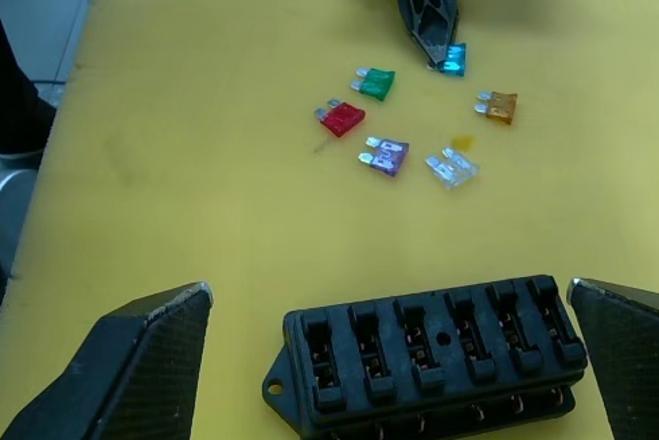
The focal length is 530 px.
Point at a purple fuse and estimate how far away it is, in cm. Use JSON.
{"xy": [389, 155], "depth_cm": 23.8}
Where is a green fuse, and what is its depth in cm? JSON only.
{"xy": [374, 84], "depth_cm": 25.8}
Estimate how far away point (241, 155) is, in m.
0.232
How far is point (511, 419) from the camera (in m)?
0.172
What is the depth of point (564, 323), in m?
0.172
